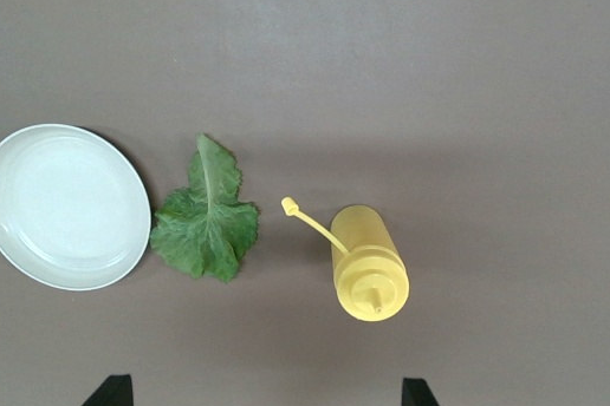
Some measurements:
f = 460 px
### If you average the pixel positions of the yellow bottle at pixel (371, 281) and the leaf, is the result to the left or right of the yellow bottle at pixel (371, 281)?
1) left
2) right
1

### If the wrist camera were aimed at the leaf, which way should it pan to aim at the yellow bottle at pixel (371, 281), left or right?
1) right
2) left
1

